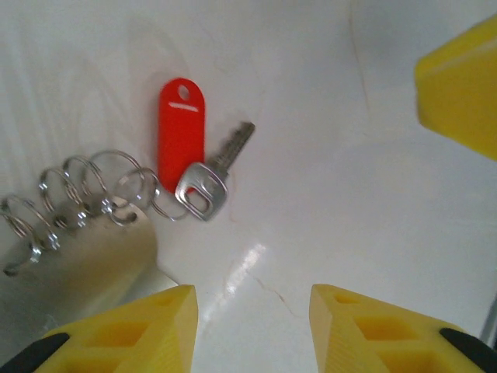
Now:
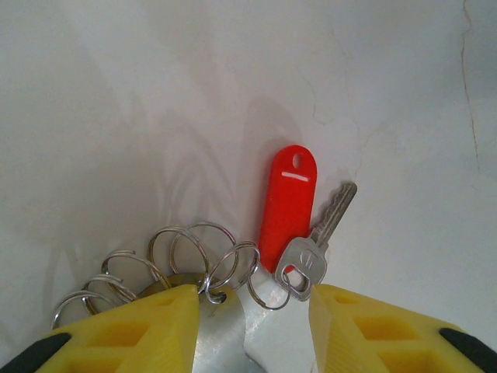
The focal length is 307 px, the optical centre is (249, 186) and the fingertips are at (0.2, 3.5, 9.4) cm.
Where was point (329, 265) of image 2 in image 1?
[232, 193]
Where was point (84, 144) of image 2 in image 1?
out of view
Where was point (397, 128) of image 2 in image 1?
[293, 80]
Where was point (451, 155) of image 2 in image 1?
[345, 106]
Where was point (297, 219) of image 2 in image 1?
[191, 146]
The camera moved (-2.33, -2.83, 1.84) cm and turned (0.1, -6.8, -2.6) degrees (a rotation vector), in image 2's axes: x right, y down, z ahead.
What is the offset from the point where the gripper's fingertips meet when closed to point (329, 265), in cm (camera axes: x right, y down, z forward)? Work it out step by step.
In image 1: (232, 193)
Lens distortion: small
Without the rotation = (232, 193) rotated by (-0.1, 6.8, 2.6) degrees = (268, 194)
Shift in y = 194 − 265 = -71 px
Pixels from centre = 194 − 186 = 8 px
Depth = (focal length × move down − pixels from centre × move ahead) ÷ shift = (307 × (-2.83) − 8 × 1.84) ÷ (-71) = (-868.81 − 14.72) ÷ (-71) = -883.53 ÷ (-71) = 12.4 cm
Right of the camera = (x − centre x) × depth ÷ focal length = (329 − 249) × 12.4 ÷ 307 = 3.2 cm
Down from the camera = (y − centre y) × depth ÷ focal length = (265 − 186) × 12.4 ÷ 307 = 3.2 cm
Offset = (right, down, depth) − fingertips = (3.2, 3.2, 12.4) − (0.2, 3.5, 9.4) = (3.0, -0.3, 3.0) cm
Between the fingers? no
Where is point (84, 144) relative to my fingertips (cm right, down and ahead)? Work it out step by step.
In image 1: out of view, so can't triangulate
Depth ≈ 9.0 cm
Right of the camera = (x − centre x) × depth ÷ focal length = (84 − 249) × 9.0 ÷ 307 = -4.8 cm
Down from the camera = (y − centre y) × depth ÷ focal length = (144 − 186) × 9.0 ÷ 307 = -1.2 cm
Offset = (right, down, depth) − fingertips = (-4.8, -1.2, 9.0) − (0.2, 3.5, 9.4) = (-5.0, -4.7, -0.4) cm
Between the fingers? no
